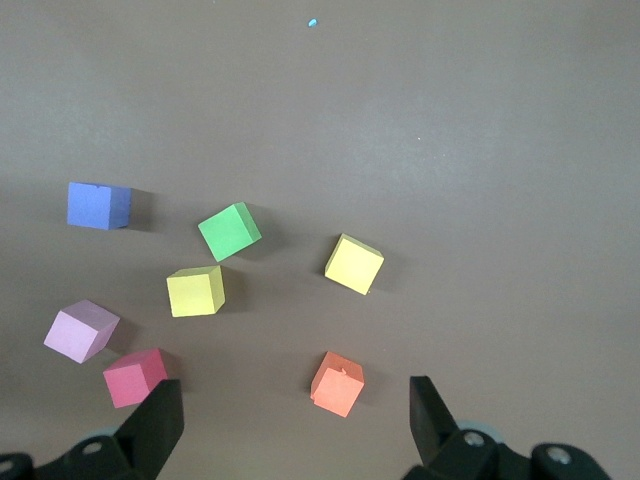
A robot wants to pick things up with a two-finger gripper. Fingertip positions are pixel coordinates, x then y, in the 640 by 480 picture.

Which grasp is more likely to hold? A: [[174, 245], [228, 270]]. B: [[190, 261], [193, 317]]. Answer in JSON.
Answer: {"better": "B", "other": "slips"}

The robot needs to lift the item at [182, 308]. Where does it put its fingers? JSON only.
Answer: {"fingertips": [[174, 271], [222, 309]]}

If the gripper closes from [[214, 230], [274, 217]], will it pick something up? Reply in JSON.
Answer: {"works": false, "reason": "finger_hits_object"}

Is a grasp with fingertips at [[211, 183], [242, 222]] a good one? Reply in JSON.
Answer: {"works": false, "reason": "finger_hits_object"}

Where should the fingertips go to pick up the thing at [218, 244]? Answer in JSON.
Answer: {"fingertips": [[217, 206], [248, 252]]}

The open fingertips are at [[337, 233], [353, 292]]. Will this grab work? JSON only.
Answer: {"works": true}

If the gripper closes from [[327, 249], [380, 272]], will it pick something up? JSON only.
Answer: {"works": true}

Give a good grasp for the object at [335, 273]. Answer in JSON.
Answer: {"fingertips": [[327, 249], [378, 274]]}

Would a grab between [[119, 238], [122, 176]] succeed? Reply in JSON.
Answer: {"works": true}

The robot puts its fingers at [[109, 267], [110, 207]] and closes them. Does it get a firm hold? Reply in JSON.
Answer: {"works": false, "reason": "finger_hits_object"}

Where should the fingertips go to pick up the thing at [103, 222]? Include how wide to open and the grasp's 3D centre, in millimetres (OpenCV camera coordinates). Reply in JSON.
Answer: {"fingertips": [[97, 176], [108, 231]], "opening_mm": 80, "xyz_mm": [-318, -53, 557]}

